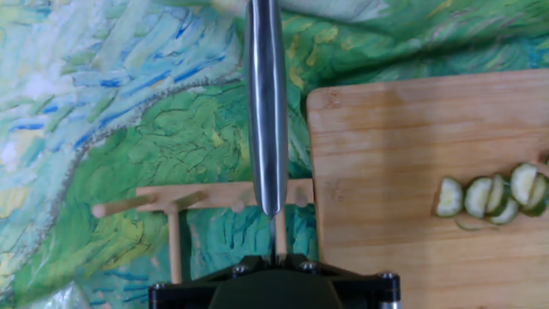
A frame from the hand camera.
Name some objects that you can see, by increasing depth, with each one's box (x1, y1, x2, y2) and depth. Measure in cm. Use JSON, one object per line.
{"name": "cucumber slice", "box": [510, 163, 537, 206], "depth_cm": 32.4}
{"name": "cucumber slice", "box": [490, 197, 519, 225], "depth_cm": 32.4}
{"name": "cucumber slice", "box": [486, 174, 510, 216], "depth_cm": 32.5}
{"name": "cucumber slice", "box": [464, 177, 492, 219], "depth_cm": 32.7}
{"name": "cucumber slice", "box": [436, 177, 463, 217], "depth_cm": 33.1}
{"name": "wooden cutting board", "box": [308, 70, 549, 309], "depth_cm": 33.7}
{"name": "wooden rack", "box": [93, 179, 314, 284], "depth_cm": 34.2}

